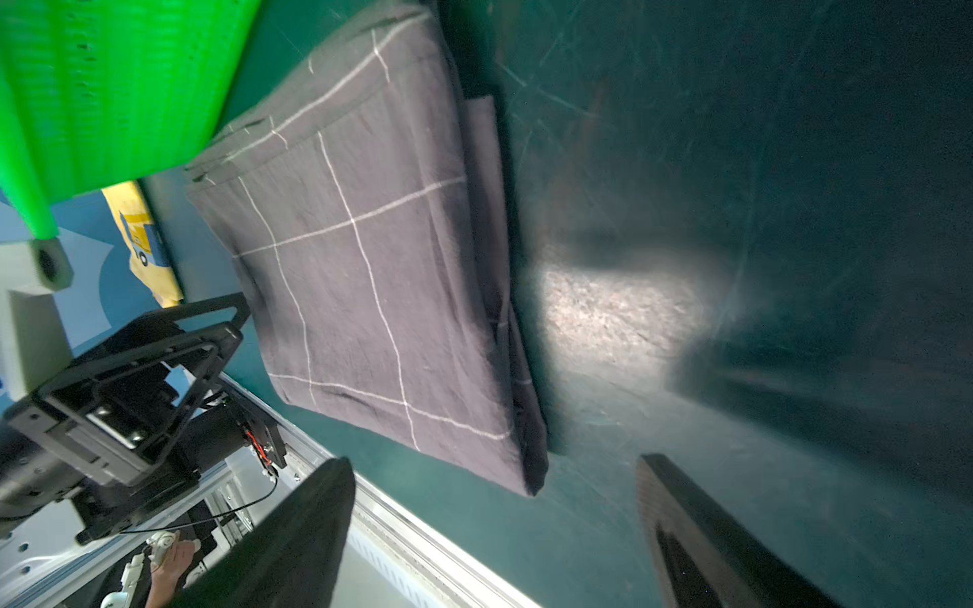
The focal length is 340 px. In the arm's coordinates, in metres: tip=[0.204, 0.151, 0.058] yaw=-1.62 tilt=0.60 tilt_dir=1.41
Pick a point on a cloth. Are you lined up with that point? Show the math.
Cloth: at (346, 191)
Spot straight below the gripper: (563, 381)
Offset right in the picture: about -0.099 m
Offset up in the picture: about 0.063 m
Picture right, in the arm's axes = (cos(yaw), sin(yaw)) = (cos(-1.62), sin(-1.62)) = (-0.049, -0.999)
Picture up, in the arm's axes = (-sin(yaw), cos(yaw)) = (0.999, -0.049)
Move = offset right * picture right + offset up * picture up = -0.099 * (-0.049, -0.999) + 0.063 * (0.999, -0.049) = (0.068, 0.096) m
Target = tip + move = (0.204, 0.151) + (0.068, 0.096) = (0.272, 0.247) m
Distance to move = sqrt(0.068^2 + 0.096^2) = 0.118 m
Lined up (within 0.02 m)? 0.118 >= 0.02, so no
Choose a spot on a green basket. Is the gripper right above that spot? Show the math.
Green basket: at (116, 72)
Spot straight below the gripper: (563, 381)
Offset right in the picture: about -0.208 m
Offset up in the picture: about 0.109 m
Picture right, in the arm's axes = (cos(yaw), sin(yaw)) = (cos(-1.62), sin(-1.62)) = (-0.049, -0.999)
Picture up, in the arm's axes = (-sin(yaw), cos(yaw)) = (0.999, -0.049)
Move = offset right * picture right + offset up * picture up = -0.208 * (-0.049, -0.999) + 0.109 * (0.999, -0.049) = (0.119, 0.202) m
Target = tip + move = (0.204, 0.151) + (0.119, 0.202) = (0.323, 0.353) m
Distance to move = sqrt(0.119^2 + 0.202^2) = 0.234 m
Lined up (within 0.02 m)? 0.234 >= 0.02, so no
